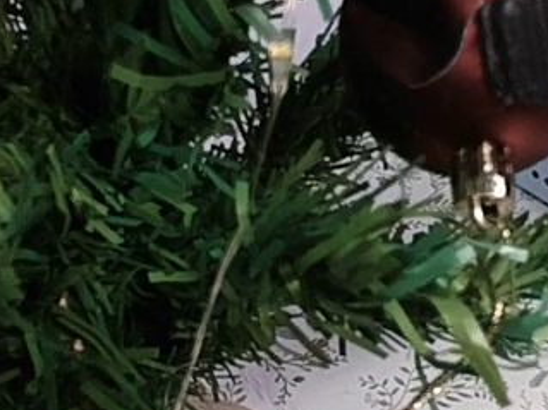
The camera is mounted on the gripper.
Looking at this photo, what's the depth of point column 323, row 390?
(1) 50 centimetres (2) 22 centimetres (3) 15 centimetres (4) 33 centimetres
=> 4
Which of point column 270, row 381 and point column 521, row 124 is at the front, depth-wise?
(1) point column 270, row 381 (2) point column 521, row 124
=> 2
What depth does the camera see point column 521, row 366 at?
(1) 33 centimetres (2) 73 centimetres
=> 1
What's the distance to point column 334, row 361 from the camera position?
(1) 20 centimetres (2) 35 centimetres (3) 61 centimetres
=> 2
